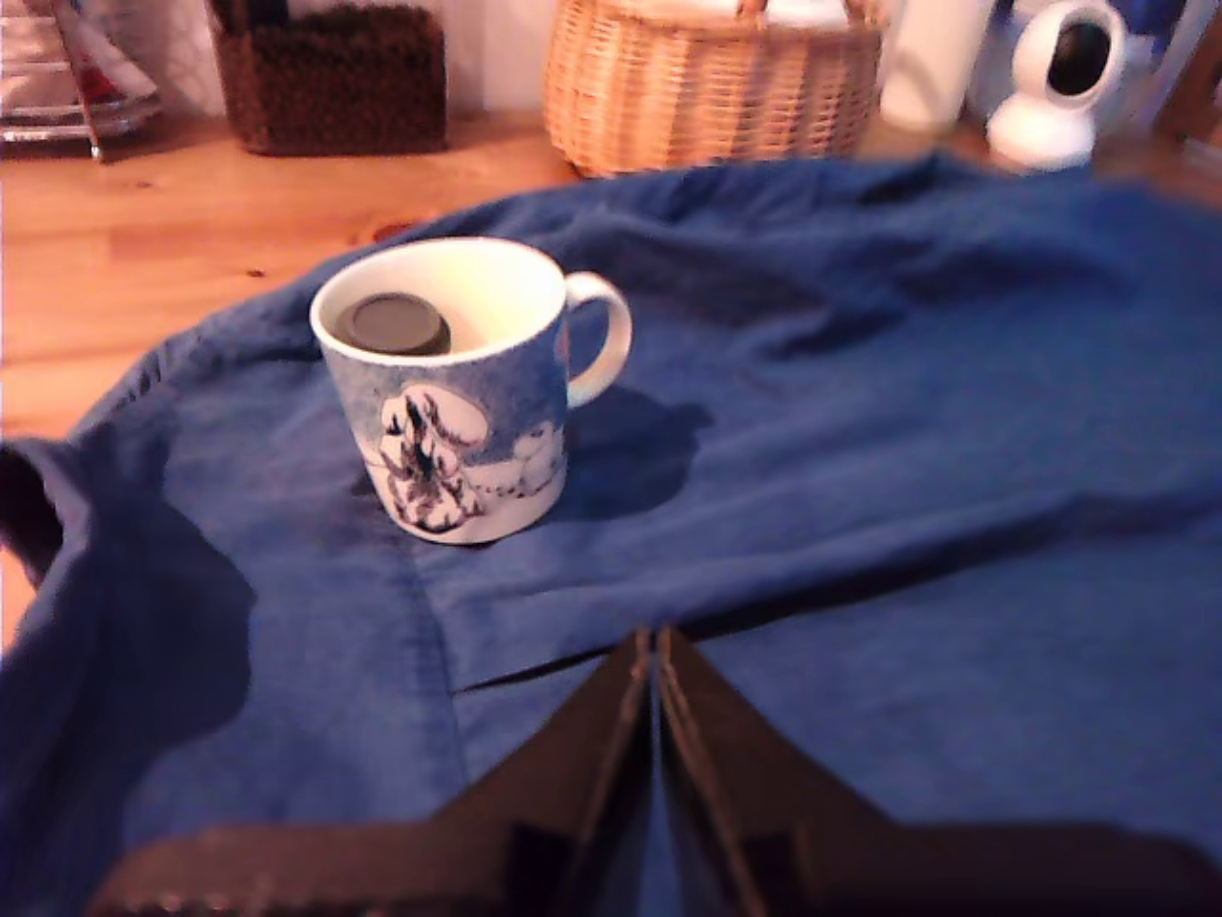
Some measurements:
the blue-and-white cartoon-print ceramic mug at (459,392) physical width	11.1 cm
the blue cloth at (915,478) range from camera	36.0 cm
